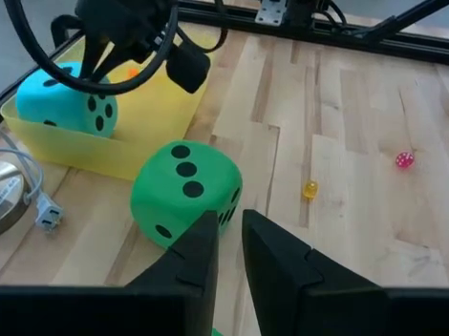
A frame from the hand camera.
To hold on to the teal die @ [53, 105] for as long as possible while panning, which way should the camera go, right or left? Left.
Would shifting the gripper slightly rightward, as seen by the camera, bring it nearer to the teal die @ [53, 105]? No.
